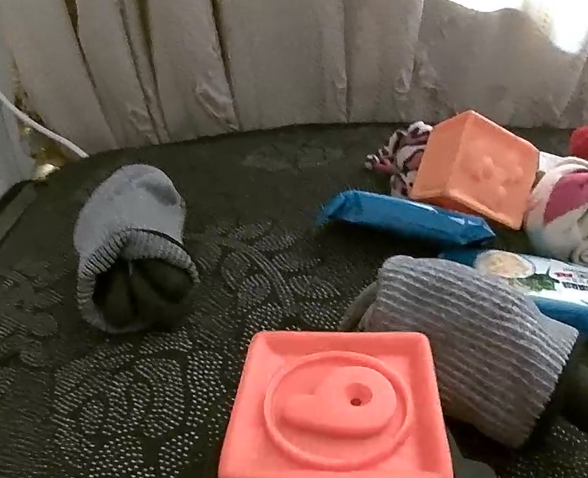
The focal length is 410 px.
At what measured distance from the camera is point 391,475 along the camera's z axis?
73mm

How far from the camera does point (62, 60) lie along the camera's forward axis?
365 millimetres

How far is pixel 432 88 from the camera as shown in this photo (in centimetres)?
43.9

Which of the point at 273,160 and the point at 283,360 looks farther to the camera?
the point at 273,160

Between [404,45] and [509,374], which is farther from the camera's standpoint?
[404,45]

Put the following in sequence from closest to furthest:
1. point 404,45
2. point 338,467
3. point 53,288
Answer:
1. point 338,467
2. point 53,288
3. point 404,45

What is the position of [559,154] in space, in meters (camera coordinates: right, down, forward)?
(0.278, -0.105, 0.364)

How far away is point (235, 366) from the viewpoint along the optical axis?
0.571 ft

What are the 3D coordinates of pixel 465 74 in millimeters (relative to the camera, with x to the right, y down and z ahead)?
(193, -204, 423)

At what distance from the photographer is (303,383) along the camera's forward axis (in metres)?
0.10

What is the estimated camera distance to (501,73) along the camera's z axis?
0.42m

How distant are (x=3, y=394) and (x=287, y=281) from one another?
17.3 centimetres

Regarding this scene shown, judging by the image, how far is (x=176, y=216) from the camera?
22.8 cm

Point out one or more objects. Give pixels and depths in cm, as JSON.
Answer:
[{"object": "toy cube", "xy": [336, 451], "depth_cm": 7.9}]

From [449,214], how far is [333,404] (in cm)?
15.0

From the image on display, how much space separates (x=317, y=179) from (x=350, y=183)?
1.07 inches

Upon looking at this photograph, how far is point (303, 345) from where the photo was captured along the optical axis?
0.11m

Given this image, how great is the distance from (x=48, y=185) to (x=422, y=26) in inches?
17.41
